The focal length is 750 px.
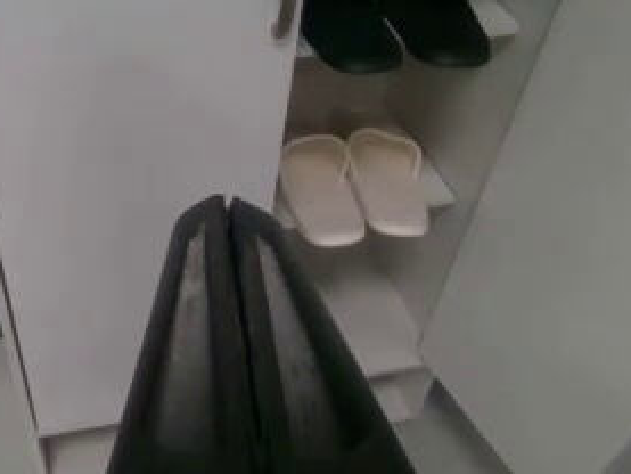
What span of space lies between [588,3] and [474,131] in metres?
0.177

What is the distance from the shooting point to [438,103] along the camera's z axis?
2.525 ft

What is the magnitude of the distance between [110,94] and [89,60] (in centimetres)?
2.9

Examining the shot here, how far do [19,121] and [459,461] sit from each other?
2.280ft

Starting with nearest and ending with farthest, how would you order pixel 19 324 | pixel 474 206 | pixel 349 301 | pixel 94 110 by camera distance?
pixel 94 110
pixel 19 324
pixel 474 206
pixel 349 301

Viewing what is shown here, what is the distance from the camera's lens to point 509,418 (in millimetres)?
782

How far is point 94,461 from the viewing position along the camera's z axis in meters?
0.809

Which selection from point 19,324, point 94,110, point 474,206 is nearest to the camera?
point 94,110

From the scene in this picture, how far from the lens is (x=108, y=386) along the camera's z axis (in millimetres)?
678

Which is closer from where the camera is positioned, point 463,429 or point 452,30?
point 452,30

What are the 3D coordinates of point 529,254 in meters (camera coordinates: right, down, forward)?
(0.176, 0.016, 0.682)

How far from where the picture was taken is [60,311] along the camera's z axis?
578 mm

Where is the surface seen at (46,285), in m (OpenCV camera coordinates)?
(-0.209, 0.038, 0.553)

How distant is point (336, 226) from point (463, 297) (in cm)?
15.8

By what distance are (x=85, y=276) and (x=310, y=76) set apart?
1.196 ft

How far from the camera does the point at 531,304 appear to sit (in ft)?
2.308

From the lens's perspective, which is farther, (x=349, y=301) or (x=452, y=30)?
(x=349, y=301)

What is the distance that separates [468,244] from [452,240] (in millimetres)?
47

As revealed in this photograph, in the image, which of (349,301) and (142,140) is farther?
(349,301)

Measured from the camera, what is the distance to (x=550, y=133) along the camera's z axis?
0.625 m

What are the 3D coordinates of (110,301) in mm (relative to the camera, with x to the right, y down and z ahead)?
(-170, 54, 597)

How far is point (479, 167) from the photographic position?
0.725 metres

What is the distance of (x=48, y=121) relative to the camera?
1.483 ft
